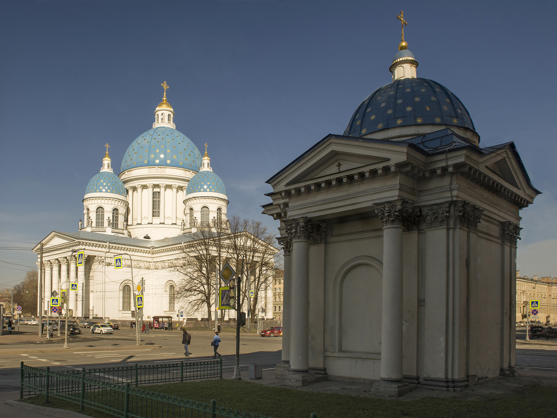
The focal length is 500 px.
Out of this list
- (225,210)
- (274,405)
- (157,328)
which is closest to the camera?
(274,405)

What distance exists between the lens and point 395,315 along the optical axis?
1412 centimetres

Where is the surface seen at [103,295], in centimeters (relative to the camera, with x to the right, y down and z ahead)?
(-2484, 1231, 7126)

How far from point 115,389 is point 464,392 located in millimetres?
9212

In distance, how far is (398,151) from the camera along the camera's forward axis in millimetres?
14513

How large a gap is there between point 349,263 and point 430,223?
10.7 ft

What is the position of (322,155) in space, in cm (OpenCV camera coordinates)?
(148, -179, 1670)

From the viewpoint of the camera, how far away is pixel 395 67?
23937 mm

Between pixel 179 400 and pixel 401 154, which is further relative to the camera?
pixel 401 154

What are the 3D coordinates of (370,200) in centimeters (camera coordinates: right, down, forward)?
(279, -27, 1529)

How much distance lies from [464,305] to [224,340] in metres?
33.1

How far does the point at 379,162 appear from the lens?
14812 mm

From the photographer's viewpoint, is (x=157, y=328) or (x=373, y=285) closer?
(x=373, y=285)

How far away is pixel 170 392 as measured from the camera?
45.1 feet

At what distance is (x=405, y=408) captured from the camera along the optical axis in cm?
1173

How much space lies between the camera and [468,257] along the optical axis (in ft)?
49.5

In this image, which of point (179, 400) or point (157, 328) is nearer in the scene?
point (179, 400)

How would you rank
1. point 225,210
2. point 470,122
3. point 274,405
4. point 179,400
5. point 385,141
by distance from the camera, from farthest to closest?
point 225,210
point 470,122
point 385,141
point 274,405
point 179,400

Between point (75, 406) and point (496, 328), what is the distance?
43.0 feet

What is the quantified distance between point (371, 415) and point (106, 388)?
5949 millimetres

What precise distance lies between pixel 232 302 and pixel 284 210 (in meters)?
4.45

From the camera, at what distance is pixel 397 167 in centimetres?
1461

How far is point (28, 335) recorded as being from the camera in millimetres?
49352
